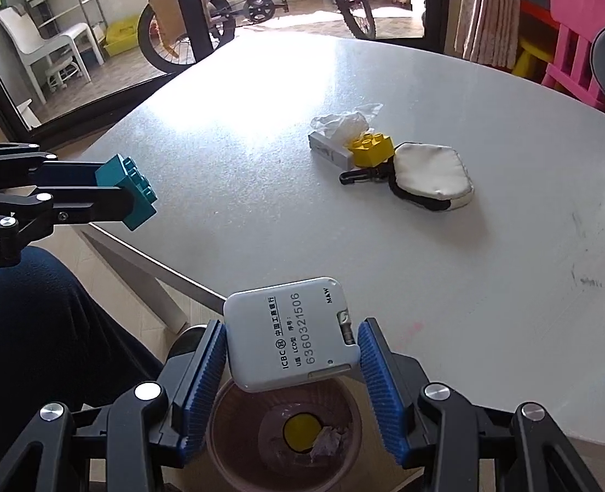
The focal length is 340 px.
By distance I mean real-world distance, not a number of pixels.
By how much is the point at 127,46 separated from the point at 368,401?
115.93 inches

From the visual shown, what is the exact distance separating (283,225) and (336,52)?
393mm

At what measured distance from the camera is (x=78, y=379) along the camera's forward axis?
27.0cm

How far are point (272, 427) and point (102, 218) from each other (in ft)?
1.797

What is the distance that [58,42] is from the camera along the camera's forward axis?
5.239 feet

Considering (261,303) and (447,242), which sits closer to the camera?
(261,303)

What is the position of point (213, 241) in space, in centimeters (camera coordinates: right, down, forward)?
(-7.8, -0.4, 28.9)

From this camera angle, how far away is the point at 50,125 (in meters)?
1.276

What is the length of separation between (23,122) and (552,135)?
207.1 centimetres

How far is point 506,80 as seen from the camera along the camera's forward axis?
16.97 inches

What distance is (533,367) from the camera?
0.625 feet

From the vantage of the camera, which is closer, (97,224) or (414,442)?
(414,442)

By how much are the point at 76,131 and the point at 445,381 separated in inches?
70.39

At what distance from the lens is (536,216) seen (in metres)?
0.269

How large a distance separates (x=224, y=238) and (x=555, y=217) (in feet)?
1.058

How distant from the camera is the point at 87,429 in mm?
63

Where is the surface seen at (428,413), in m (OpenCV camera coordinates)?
(0.031, 0.041, 0.071)

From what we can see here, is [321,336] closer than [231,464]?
Yes

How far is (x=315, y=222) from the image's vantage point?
0.952ft

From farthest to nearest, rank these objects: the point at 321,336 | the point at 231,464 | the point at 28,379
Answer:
the point at 231,464 → the point at 28,379 → the point at 321,336

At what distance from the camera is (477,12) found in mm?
980

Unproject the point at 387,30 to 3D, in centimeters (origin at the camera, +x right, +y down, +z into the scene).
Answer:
(53.0, -130.4, 169.9)

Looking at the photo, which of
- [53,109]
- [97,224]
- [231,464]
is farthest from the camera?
[53,109]
